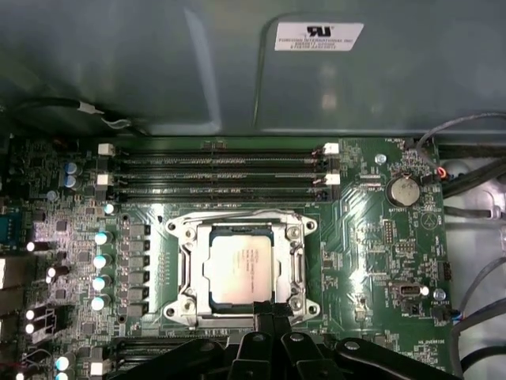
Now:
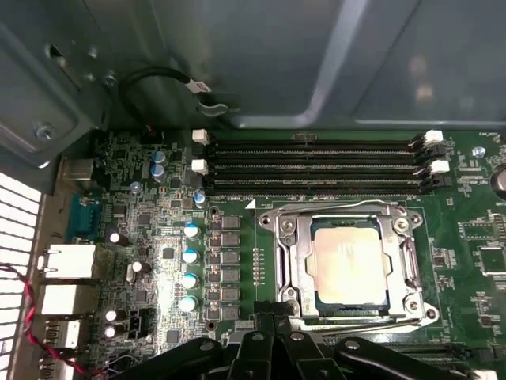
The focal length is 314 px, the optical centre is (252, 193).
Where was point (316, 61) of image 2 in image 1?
[195, 90]
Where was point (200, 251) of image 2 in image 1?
[112, 255]
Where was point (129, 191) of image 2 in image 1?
[47, 199]
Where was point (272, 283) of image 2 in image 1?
[175, 284]
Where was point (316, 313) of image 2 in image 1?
[209, 311]
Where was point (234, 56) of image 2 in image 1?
[114, 87]
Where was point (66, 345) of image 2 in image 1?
out of view
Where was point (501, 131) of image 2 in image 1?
[406, 138]
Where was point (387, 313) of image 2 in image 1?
hidden
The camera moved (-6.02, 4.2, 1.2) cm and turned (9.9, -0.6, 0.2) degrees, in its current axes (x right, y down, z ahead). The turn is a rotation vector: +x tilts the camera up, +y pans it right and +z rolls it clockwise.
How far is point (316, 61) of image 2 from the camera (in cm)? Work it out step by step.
Match in image 1: (195, 90)
Lens distortion: small
With the camera's turn undone = (195, 90) rotated by (-9.9, 0.6, -0.2) degrees = (200, 148)
Shift in x = 200 − 316 = -116 px
Pixels from centre = 200 − 252 = -52 px
Depth = (focal length × move right − pixels from centre × move ahead) ÷ shift = (314 × (-6.02) − (-52) × 1.2) ÷ (-116) = (-1890.28 − (-62.4)) ÷ (-116) = -1827.88 ÷ (-116) = 15.8 cm
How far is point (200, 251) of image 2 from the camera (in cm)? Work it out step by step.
Match in image 1: (112, 255)
Lens distortion: small
With the camera's turn undone = (112, 255) rotated by (-9.9, 0.6, -0.2) degrees = (109, 314)
Shift in x = 109 − 200 = -91 px
Pixels from centre = 109 − 252 = -143 px
Depth = (focal length × move right − pixels from centre × move ahead) ÷ shift = (314 × (-6.02) − (-143) × 1.2) ÷ (-91) = (-1890.28 − (-171.6)) ÷ (-91) = -1718.68 ÷ (-91) = 18.9 cm
